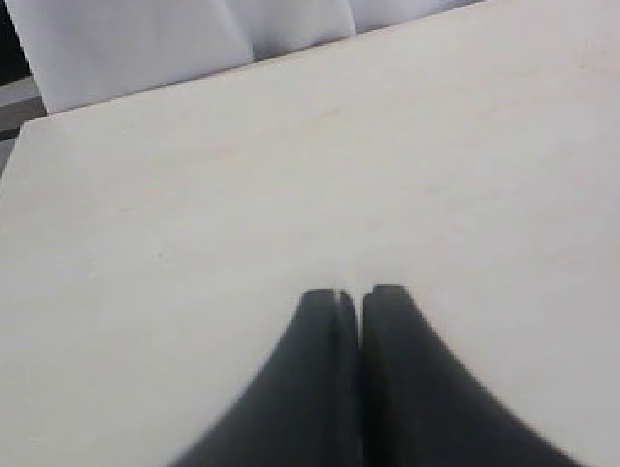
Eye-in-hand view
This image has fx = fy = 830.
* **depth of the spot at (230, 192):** 53.6 centimeters.
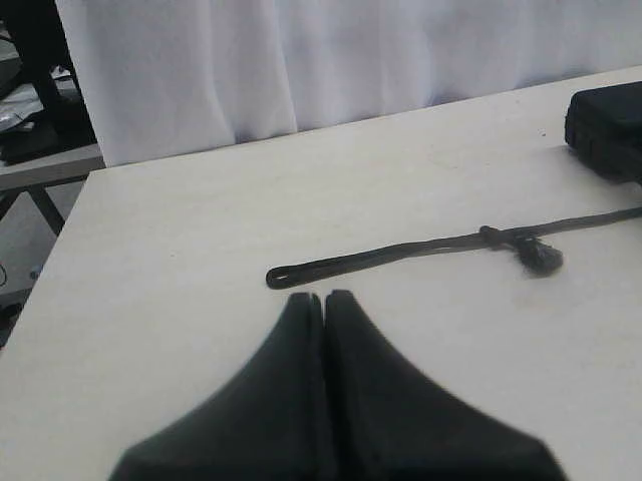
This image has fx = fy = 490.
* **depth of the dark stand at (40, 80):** 69.5 centimeters.
